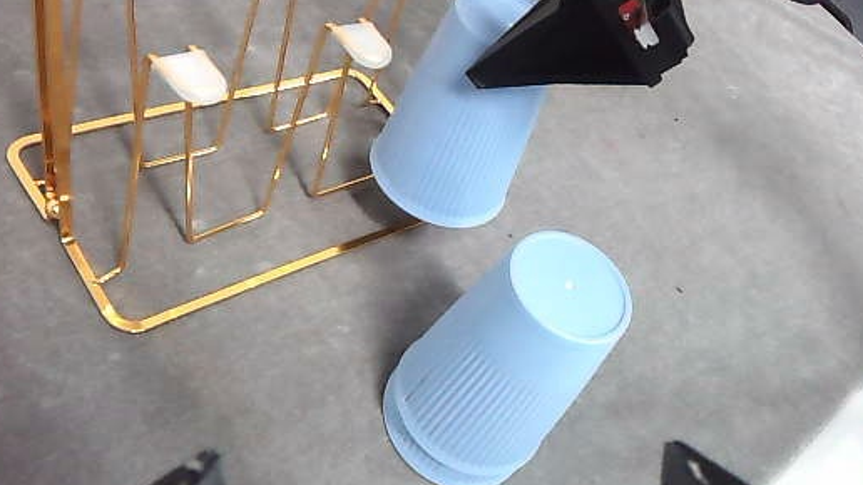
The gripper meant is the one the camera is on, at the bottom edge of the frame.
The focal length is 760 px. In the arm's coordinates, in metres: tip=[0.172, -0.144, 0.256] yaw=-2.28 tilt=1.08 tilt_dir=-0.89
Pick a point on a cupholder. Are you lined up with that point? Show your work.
Cupholder: pixel (57, 136)
Where the gripper would land if it went straight down: below the image
Error right in the image ≈ -0.133 m
Error up in the image ≈ 0.219 m
Image right, in the arm's axes = (cos(yaw), sin(yaw)) = (cos(-2.28), sin(-2.28)) = (-0.651, -0.759)
Image up, in the arm's axes = (-sin(yaw), cos(yaw)) = (0.759, -0.651)
Move = error right · image right + error up · image up = -0.133 · (-0.651, -0.759) + 0.219 · (0.759, -0.651) = (0.253, -0.042) m
Target = tip + move = (0.172, -0.144) + (0.253, -0.042) = (0.425, -0.186) m
Length of the move = √(0.253² + (-0.042)²) = 0.256 m
Lined up (within 0.02 m)? 0.256 ≥ 0.02, so no
